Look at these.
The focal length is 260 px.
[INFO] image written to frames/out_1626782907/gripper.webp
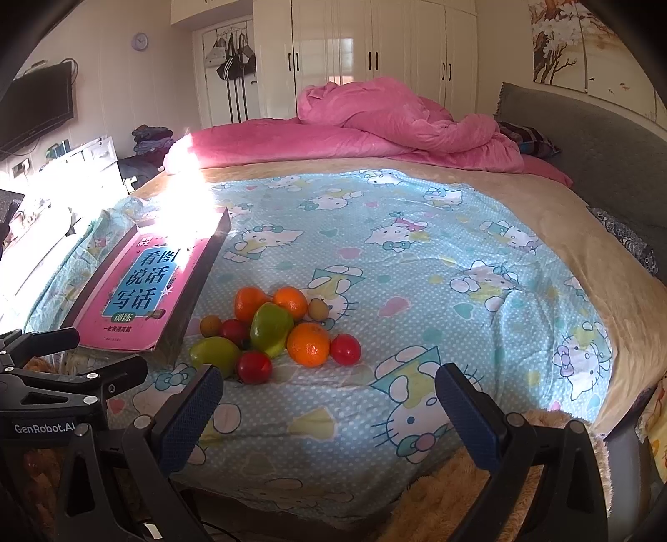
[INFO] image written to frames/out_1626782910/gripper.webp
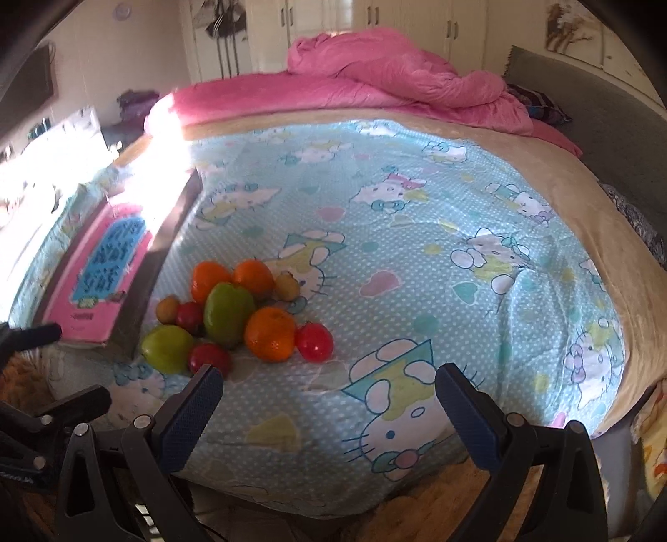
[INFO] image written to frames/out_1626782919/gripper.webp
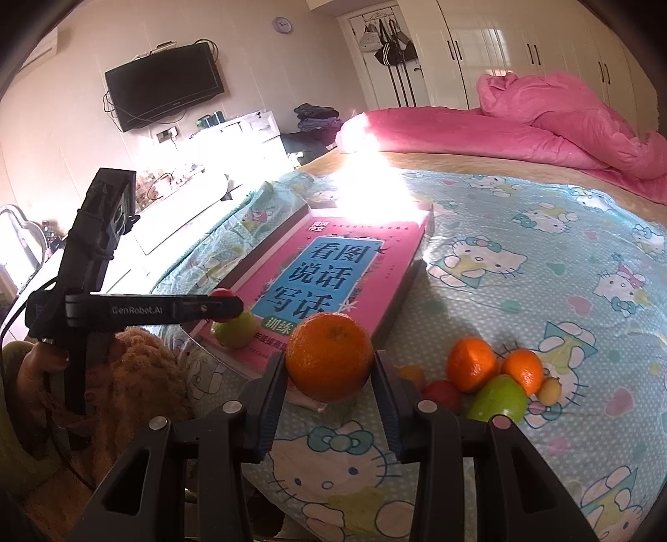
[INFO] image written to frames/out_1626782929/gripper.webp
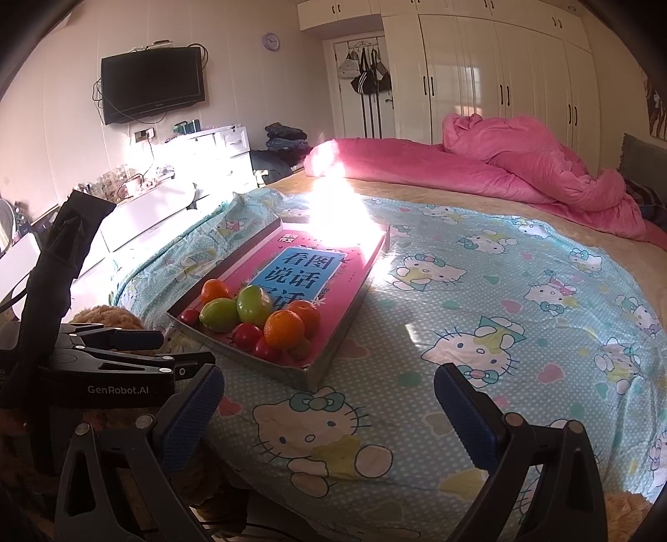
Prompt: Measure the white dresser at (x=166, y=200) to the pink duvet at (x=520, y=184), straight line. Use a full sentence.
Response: The distance of the white dresser at (x=166, y=200) from the pink duvet at (x=520, y=184) is about 1529 millimeters.

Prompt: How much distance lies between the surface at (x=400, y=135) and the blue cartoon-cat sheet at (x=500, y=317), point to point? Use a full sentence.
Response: The surface at (x=400, y=135) and the blue cartoon-cat sheet at (x=500, y=317) are 2743 millimeters apart.

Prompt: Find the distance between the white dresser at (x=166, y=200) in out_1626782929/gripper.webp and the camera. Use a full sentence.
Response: From where the picture was taken, the white dresser at (x=166, y=200) in out_1626782929/gripper.webp is about 1071 millimeters away.

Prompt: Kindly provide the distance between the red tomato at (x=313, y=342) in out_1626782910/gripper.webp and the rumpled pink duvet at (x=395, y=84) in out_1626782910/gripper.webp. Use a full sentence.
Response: Measured point to point, the red tomato at (x=313, y=342) in out_1626782910/gripper.webp and the rumpled pink duvet at (x=395, y=84) in out_1626782910/gripper.webp are 683 millimeters apart.

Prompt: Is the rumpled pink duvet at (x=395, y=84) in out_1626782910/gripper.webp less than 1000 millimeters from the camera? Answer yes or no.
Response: yes

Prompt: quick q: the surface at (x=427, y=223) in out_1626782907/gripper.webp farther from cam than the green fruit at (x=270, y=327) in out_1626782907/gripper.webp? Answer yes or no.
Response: yes

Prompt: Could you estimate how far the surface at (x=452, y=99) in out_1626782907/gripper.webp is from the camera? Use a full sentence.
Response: The distance from the camera to the surface at (x=452, y=99) in out_1626782907/gripper.webp is 1926 millimeters.

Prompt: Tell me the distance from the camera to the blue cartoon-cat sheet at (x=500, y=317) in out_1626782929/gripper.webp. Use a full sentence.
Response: Along the camera's viewing axis, the blue cartoon-cat sheet at (x=500, y=317) in out_1626782929/gripper.webp is 268 millimeters out.

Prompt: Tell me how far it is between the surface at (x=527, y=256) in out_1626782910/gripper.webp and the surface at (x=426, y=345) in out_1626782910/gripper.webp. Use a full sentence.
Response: Between the surface at (x=527, y=256) in out_1626782910/gripper.webp and the surface at (x=426, y=345) in out_1626782910/gripper.webp, the distance is 205 millimeters.

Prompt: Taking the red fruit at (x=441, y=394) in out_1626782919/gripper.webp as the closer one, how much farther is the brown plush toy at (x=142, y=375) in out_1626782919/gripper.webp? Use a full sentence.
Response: The distance from the camera to the brown plush toy at (x=142, y=375) in out_1626782919/gripper.webp exceeds that to the red fruit at (x=441, y=394) in out_1626782919/gripper.webp by 46 millimeters.

